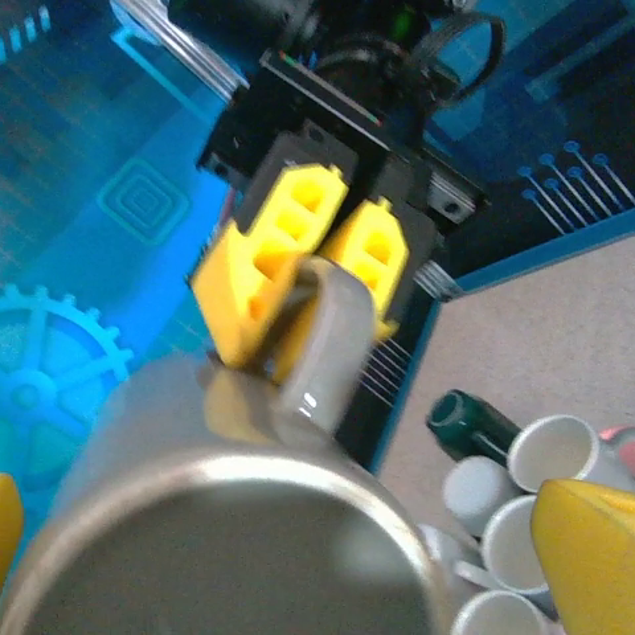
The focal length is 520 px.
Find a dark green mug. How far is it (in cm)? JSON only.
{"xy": [466, 423], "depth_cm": 57.2}
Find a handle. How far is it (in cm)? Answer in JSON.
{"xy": [627, 435], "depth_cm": 42.5}
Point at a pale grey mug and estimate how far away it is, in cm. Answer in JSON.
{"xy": [216, 515], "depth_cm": 6.6}
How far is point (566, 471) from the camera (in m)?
0.457
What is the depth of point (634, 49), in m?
0.603
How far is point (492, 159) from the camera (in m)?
0.791
